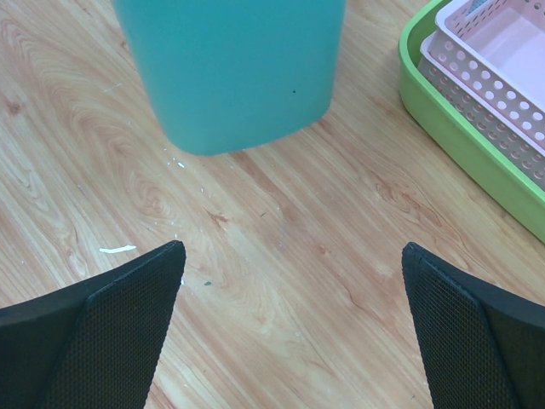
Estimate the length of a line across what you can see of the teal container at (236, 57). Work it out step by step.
Actual span: about 18.8 cm
Edges: (140, 77), (334, 77)
Apparent span = 334 - 140 = 194 px
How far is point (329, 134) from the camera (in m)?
0.426
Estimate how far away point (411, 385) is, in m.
0.336
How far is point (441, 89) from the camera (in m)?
0.377
